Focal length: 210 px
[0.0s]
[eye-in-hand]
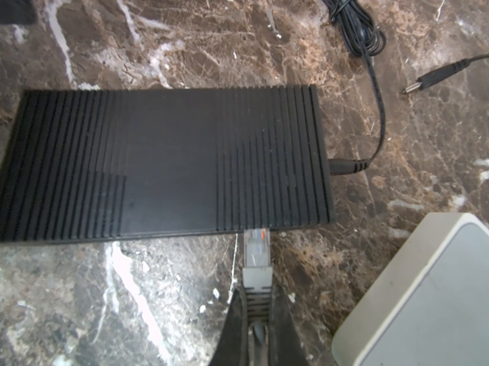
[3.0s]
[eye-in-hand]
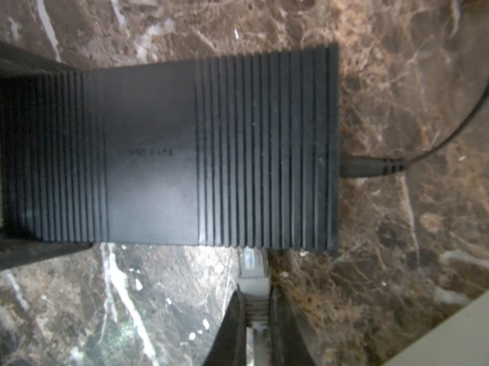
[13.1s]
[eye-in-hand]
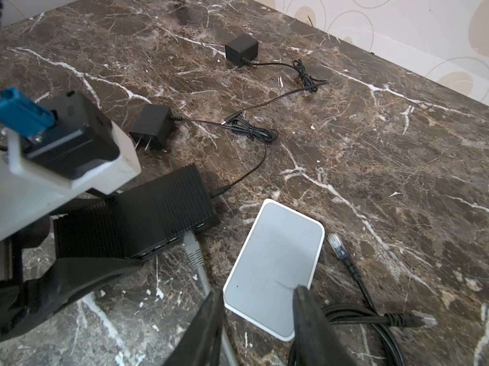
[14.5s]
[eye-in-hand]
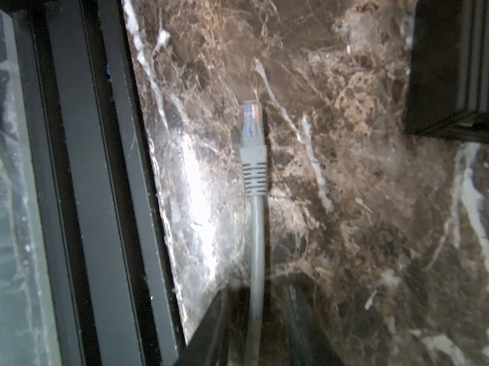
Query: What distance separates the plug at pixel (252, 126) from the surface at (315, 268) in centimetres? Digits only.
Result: 7.1
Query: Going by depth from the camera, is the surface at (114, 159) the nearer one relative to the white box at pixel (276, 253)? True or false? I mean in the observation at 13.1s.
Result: true
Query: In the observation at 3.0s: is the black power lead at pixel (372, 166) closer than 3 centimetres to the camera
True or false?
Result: false
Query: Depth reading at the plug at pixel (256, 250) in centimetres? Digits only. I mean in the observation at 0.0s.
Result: 9.2
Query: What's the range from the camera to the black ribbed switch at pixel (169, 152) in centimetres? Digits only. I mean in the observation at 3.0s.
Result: 7.8
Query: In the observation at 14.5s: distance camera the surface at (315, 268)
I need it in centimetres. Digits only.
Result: 9.8
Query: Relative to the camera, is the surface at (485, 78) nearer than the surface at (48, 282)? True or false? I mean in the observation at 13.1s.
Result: false
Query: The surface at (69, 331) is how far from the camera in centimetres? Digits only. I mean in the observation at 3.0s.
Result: 13.0
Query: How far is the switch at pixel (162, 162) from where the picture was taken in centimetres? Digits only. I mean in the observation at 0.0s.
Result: 10.2
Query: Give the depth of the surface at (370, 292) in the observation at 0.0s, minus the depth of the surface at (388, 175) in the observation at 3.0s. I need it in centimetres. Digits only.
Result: 2.9
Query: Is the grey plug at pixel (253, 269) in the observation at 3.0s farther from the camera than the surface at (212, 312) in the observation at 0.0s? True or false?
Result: false
